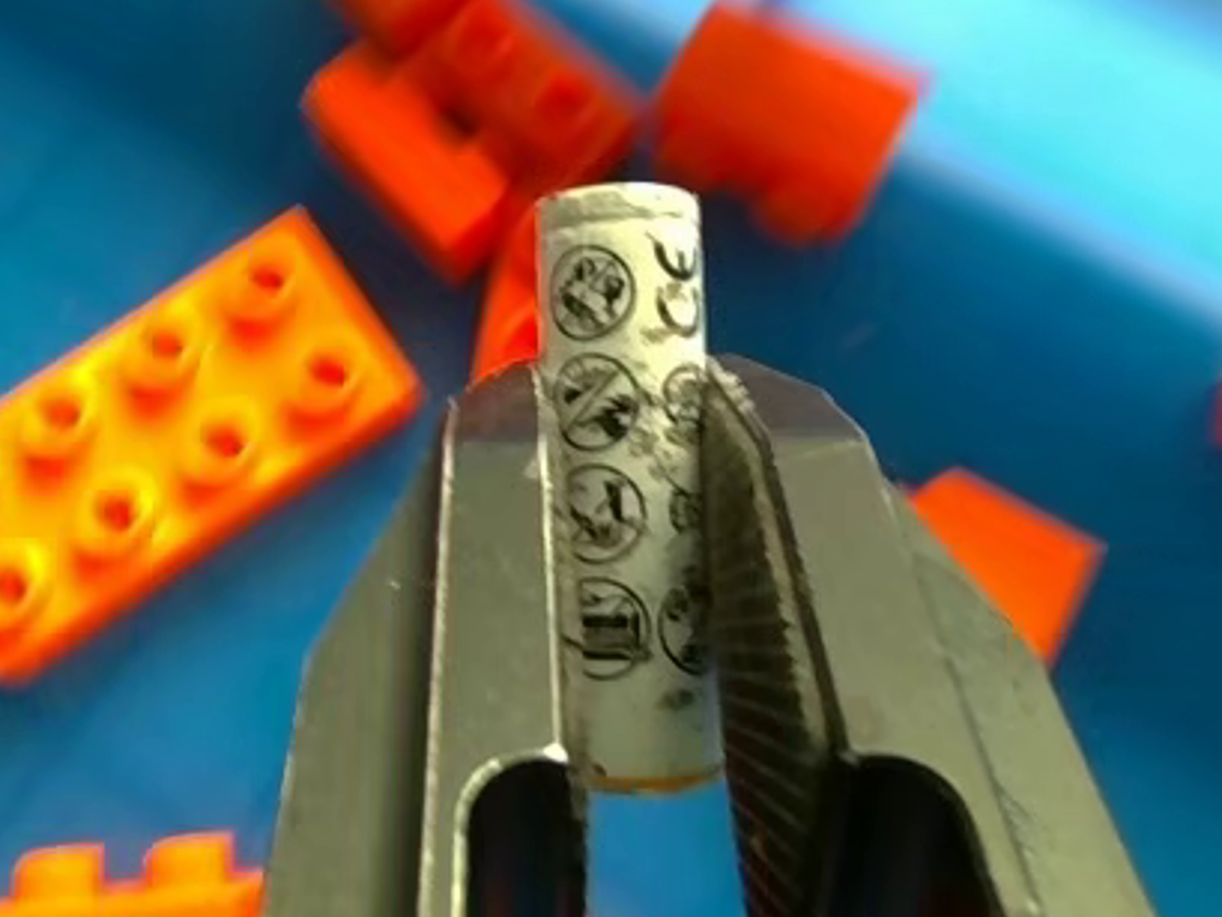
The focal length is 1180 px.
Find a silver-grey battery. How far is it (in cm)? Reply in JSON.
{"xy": [625, 306], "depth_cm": 9.6}
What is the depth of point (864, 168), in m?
0.159
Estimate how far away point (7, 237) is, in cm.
18.1
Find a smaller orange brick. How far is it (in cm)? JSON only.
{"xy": [1035, 566], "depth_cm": 14.1}
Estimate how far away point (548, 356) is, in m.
0.097
